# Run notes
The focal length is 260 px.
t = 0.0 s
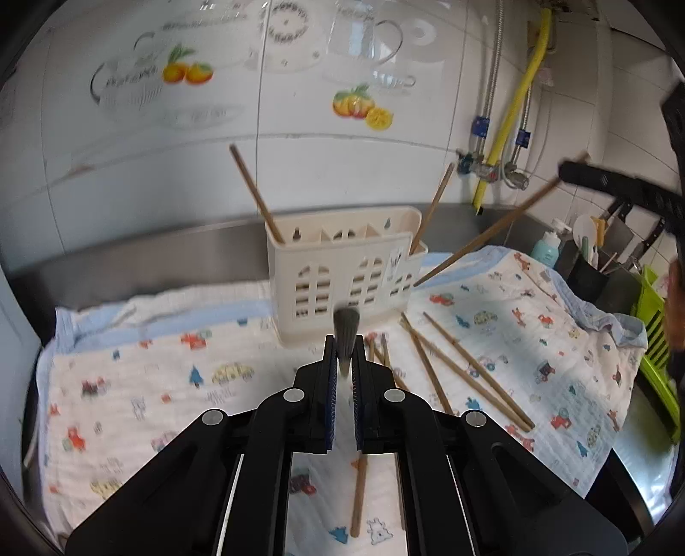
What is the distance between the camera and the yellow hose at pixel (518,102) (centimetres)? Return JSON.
{"result_cm": 33.9}
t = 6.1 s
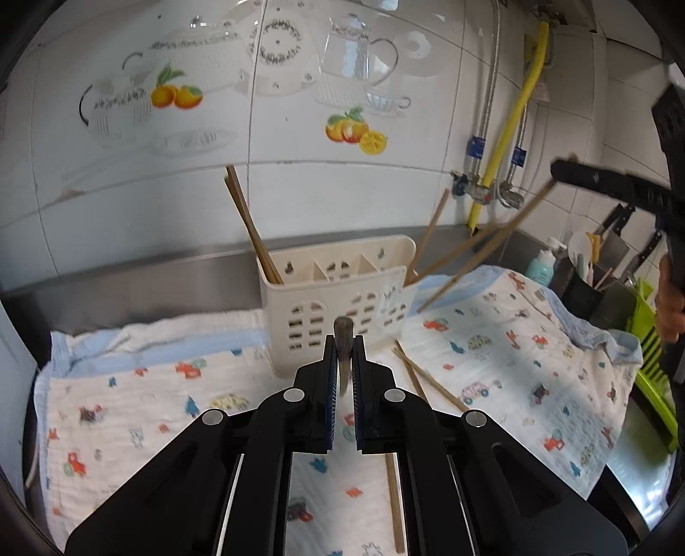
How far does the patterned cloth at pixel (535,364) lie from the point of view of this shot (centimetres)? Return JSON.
{"result_cm": 34.9}
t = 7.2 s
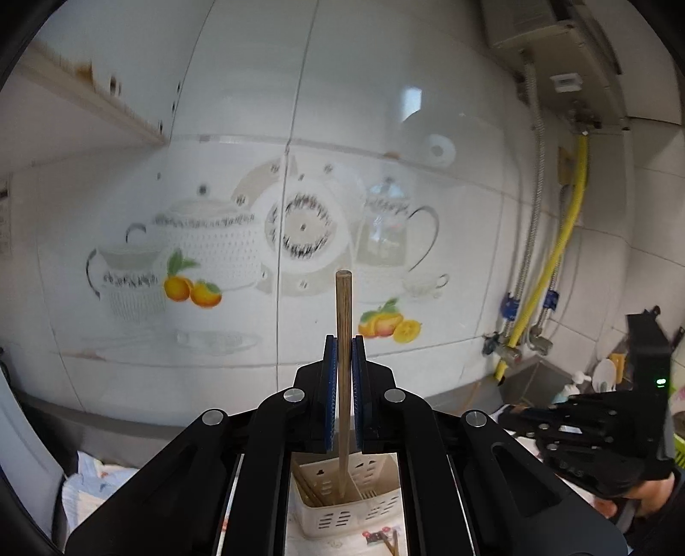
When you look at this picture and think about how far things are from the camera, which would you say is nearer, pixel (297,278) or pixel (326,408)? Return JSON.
{"result": "pixel (326,408)"}
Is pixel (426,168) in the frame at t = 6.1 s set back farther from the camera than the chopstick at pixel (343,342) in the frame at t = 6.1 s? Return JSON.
{"result": true}
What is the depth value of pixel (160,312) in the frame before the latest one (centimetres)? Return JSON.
{"result_cm": 30.7}
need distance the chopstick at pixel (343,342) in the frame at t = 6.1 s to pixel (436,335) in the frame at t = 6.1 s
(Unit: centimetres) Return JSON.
{"result_cm": 32.3}
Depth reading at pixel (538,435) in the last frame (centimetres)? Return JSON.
{"result_cm": 13.7}
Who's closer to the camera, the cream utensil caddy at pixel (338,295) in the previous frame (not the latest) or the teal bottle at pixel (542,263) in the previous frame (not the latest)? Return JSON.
{"result": "cream utensil caddy"}
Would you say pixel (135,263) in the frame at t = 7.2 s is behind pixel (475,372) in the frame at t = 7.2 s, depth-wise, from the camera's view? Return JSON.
{"result": false}
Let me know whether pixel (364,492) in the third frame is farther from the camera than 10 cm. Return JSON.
{"result": true}
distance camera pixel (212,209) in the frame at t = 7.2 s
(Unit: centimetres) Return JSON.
{"result_cm": 22.8}
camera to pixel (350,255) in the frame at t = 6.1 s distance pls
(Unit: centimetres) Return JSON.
{"result_cm": 32.0}
